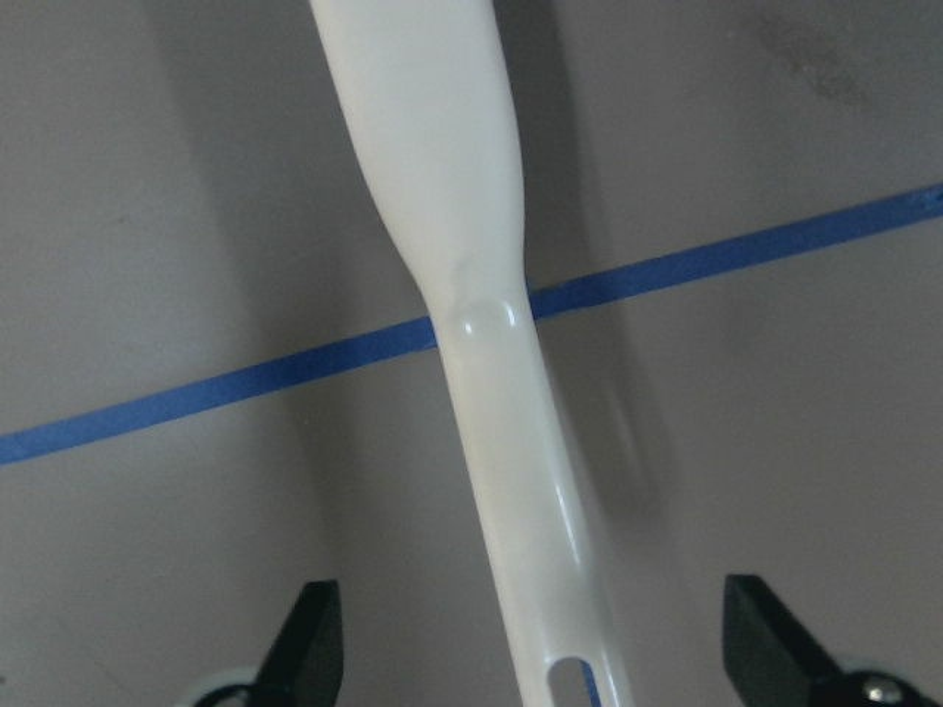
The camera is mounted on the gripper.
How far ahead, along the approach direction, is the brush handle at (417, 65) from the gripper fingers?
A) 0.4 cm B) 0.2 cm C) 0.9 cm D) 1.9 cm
D

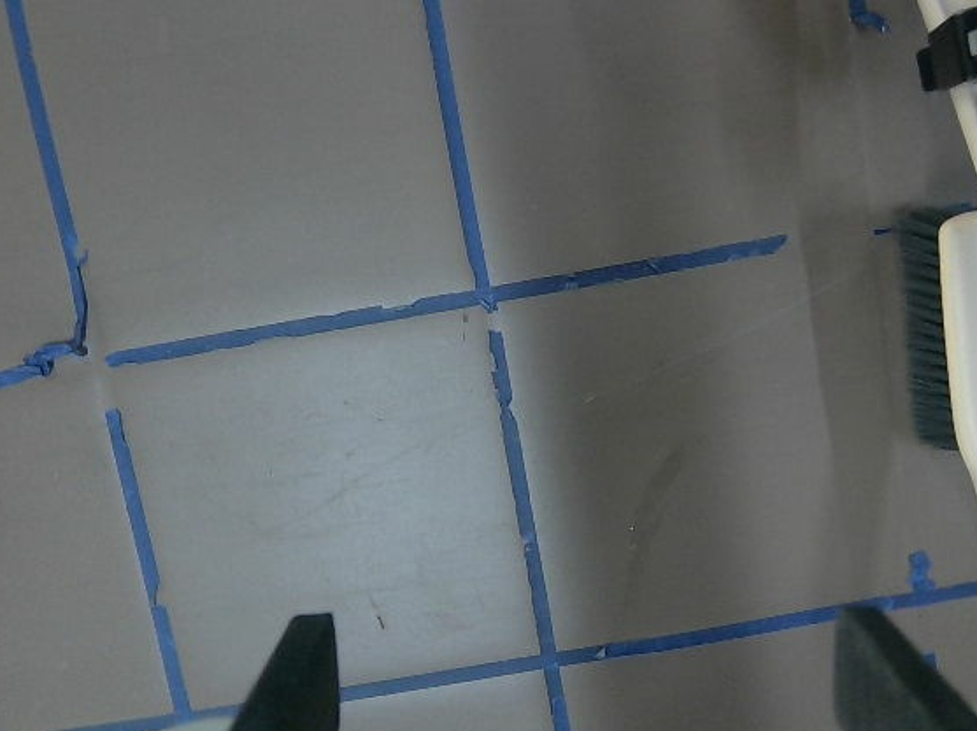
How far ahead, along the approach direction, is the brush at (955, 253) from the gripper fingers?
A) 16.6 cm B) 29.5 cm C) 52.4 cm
B

